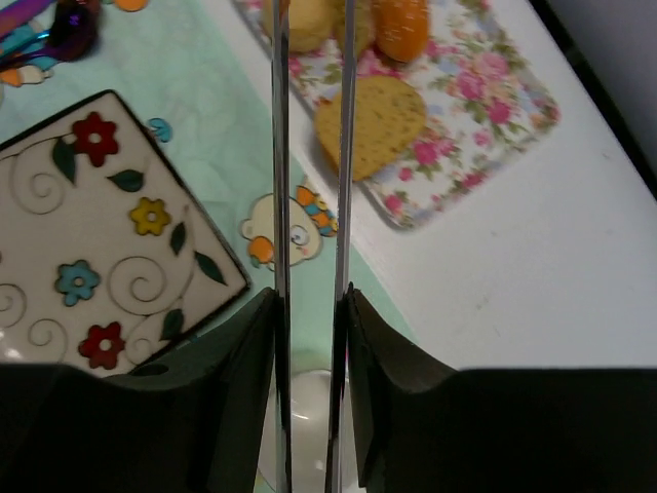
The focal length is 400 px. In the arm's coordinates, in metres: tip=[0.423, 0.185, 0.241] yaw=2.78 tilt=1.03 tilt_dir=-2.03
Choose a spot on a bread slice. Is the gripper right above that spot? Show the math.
Bread slice: pixel (391, 112)
Going straight down, the gripper lands at: (282, 302)
Gap right in the picture ≈ 0.091 m
Gap up in the picture ≈ 0.169 m
Picture right, in the arm's axes = (cos(yaw), sin(yaw)) = (cos(2.78), sin(2.78)) = (-0.935, 0.354)
Picture up, in the arm's axes = (-sin(yaw), cos(yaw)) = (-0.354, -0.935)
Move = gap right × picture right + gap up × picture up = 0.091 × (-0.935, 0.354) + 0.169 × (-0.354, -0.935) = (-0.145, -0.126) m
Goal = tip + move = (0.423, 0.185) + (-0.145, -0.126) = (0.278, 0.059) m
Length of the move = √((-0.145)² + (-0.126)²) = 0.192 m
Lined up (within 0.02 m)? 0.192 ≥ 0.02, so no
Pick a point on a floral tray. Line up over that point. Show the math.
Floral tray: pixel (117, 264)
Going straight down, the gripper lands at: (282, 302)
Gap right in the picture ≈ -0.139 m
Gap up in the picture ≈ 0.030 m
Picture right, in the arm's axes = (cos(yaw), sin(yaw)) = (cos(2.78), sin(2.78)) = (-0.935, 0.354)
Picture up, in the arm's axes = (-sin(yaw), cos(yaw)) = (-0.354, -0.935)
Move = gap right × picture right + gap up × picture up = -0.139 × (-0.935, 0.354) + 0.030 × (-0.354, -0.935) = (0.119, -0.077) m
Goal = tip + move = (0.423, 0.185) + (0.119, -0.077) = (0.542, 0.108) m
Length of the move = √(0.119² + (-0.077)²) = 0.142 m
Already lined up (within 0.02 m)? 0.142 ≥ 0.02, so no
